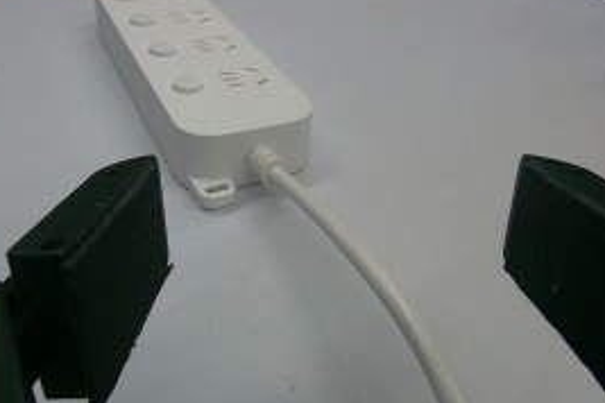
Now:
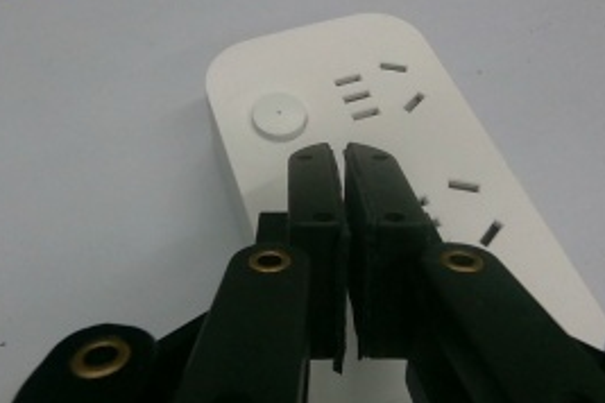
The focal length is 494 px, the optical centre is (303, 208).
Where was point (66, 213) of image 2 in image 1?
[20, 48]
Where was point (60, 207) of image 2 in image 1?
[17, 47]
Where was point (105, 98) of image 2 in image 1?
[43, 21]
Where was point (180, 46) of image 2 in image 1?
[84, 9]
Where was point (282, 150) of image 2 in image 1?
[125, 3]
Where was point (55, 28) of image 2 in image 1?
[17, 1]
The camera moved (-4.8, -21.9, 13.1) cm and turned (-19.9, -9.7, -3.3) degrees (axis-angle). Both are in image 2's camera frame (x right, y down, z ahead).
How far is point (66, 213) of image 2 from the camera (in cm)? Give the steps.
In image 1: (20, 48)
Lens distortion: small
With the camera's turn undone = (20, 48) rotated by (19.9, 9.7, 3.3) degrees = (95, -167)
Disparity in y = -167 - 213 = -380 px
Pixels from centre = -167 - 208 = -375 px
Depth = (focal length * move down - pixels from centre * move ahead) / disparity = (494 * (-21.9) - (-375) * 13.1) / (-380) = (-10818.6 - (-4912.5)) / (-380) = -5906.1 / (-380) = 15.5 cm
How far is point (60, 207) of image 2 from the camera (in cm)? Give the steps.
In image 1: (17, 47)
Lens distortion: small
With the camera's turn undone = (17, 47) rotated by (19.9, 9.7, 3.3) degrees = (92, -168)
Disparity in y = -168 - 207 = -375 px
Pixels from centre = -168 - 208 = -376 px
Depth = (focal length * move down - pixels from centre * move ahead) / disparity = (494 * (-21.9) - (-376) * 13.1) / (-375) = (-10818.6 - (-4925.6)) / (-375) = -5893 / (-375) = 15.7 cm
